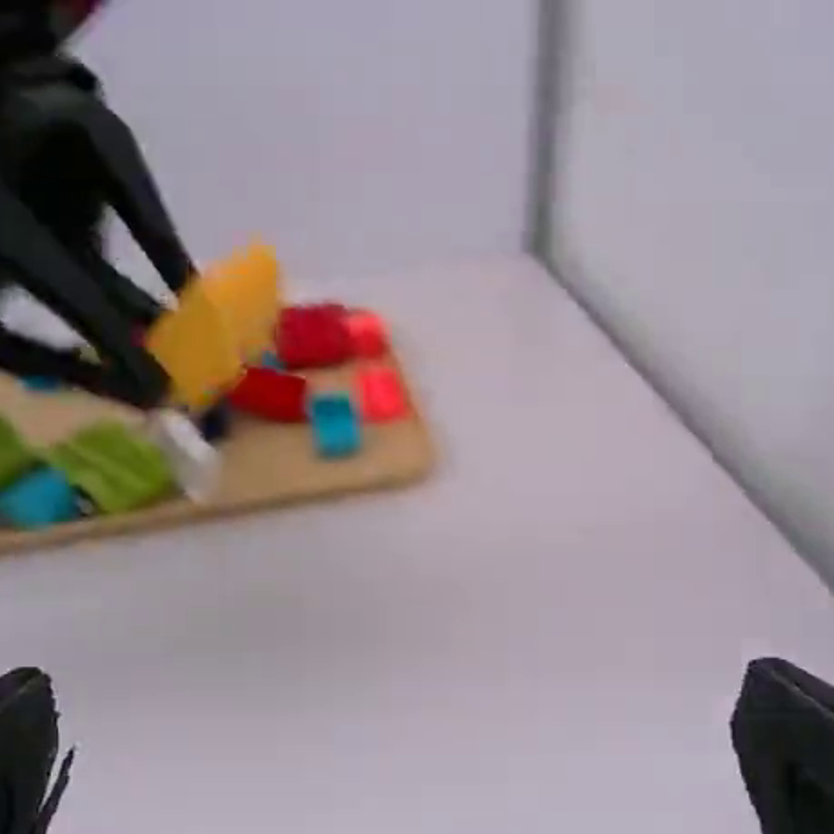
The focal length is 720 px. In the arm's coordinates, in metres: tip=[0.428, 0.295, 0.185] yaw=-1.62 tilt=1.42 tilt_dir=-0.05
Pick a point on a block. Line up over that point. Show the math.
Block: at (329, 407)
Spot straight below the gripper: below the image
Gap right in the image ≈ -0.054 m
Gap up in the image ≈ 0.388 m
Image right, in the arm's axes = (cos(yaw), sin(yaw)) = (cos(-1.62), sin(-1.62)) = (-0.049, -0.999)
Image up, in the arm's axes = (-sin(yaw), cos(yaw)) = (0.999, -0.049)
Move = gap right × image right + gap up × image up = -0.054 × (-0.049, -0.999) + 0.388 × (0.999, -0.049) = (0.390, 0.035) m
Goal = tip + move = (0.428, 0.295) + (0.390, 0.035) = (0.818, 0.330) m
Distance to move = √(0.390² + 0.035²) = 0.392 m
Lined up already (within 0.02 m)? 0.392 ≥ 0.02, so no
